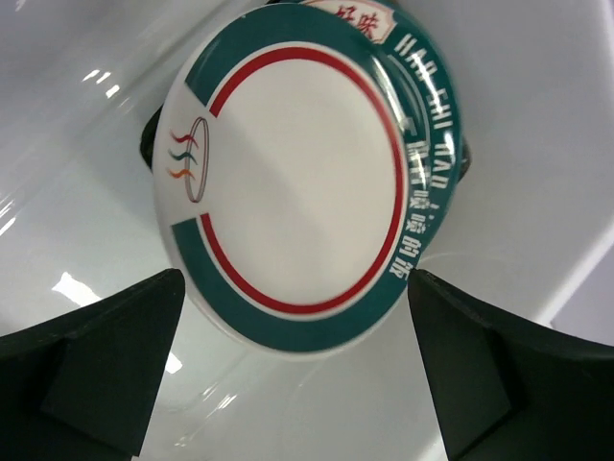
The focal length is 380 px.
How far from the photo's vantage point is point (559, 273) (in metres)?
0.241

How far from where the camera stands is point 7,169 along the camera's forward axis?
0.207 meters

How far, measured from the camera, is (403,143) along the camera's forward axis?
24.6 centimetres

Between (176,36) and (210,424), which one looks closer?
(176,36)

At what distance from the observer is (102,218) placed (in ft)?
0.774

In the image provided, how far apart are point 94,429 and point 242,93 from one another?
0.159 meters

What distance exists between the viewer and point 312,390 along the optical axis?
300 millimetres

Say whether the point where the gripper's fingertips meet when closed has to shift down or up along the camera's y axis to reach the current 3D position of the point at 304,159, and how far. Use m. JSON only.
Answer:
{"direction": "up", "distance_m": 0.061}

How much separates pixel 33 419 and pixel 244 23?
0.176m

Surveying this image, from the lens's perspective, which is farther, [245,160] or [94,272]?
[94,272]

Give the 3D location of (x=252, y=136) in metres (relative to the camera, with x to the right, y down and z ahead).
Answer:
(-0.031, -0.053, 0.203)

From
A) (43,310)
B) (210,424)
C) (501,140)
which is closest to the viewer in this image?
(43,310)

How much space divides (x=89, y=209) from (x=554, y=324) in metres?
0.552

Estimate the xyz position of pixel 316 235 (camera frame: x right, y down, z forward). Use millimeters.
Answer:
(4, 0, 236)

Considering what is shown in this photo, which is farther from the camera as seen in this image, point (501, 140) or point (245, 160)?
point (501, 140)

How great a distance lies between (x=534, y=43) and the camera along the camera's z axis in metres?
0.207

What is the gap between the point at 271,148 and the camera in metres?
0.211

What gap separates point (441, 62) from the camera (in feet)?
0.763

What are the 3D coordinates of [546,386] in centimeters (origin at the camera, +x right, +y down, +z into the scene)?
(4.1, 2.6, 6.4)

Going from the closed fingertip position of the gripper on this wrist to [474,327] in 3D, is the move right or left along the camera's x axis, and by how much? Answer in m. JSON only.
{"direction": "right", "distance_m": 0.046}

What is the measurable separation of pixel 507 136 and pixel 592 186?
0.064 m

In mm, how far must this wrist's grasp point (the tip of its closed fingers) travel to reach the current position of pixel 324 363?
185

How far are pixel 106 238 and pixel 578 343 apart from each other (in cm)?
25.0

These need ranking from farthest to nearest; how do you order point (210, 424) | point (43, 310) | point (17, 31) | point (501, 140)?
point (210, 424), point (501, 140), point (43, 310), point (17, 31)

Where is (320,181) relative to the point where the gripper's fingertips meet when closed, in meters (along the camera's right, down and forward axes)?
(0.013, -0.050, 0.082)

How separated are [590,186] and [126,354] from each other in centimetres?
28.5

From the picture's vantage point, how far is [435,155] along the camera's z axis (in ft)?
0.820
